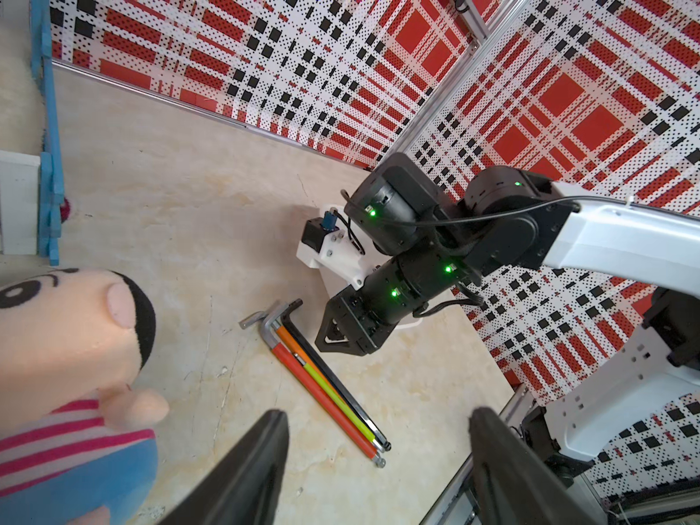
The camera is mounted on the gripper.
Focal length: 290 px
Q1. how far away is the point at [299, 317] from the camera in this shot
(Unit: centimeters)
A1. About 43.1cm

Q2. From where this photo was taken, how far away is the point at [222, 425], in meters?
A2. About 0.299m

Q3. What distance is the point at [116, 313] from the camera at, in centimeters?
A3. About 20.3cm

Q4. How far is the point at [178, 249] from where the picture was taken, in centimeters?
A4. About 38.1cm

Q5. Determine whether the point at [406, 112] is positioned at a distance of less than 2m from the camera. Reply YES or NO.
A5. YES

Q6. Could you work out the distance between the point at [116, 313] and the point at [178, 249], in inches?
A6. About 7.6in

